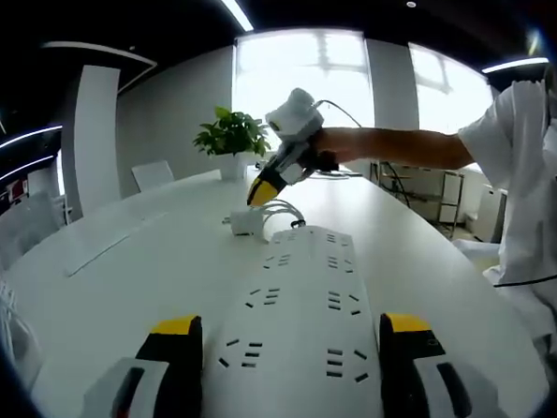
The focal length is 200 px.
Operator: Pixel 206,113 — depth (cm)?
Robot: roughly 225.1 centimetres
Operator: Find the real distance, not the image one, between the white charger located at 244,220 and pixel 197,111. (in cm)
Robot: roughly 258.6 centimetres
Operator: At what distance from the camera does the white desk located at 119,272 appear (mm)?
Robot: roughly 191 millimetres
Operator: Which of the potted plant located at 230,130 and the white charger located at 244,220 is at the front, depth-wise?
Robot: the white charger
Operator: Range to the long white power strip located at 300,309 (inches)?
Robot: roughly 4.2 inches
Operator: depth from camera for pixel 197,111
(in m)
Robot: roughly 2.246 metres
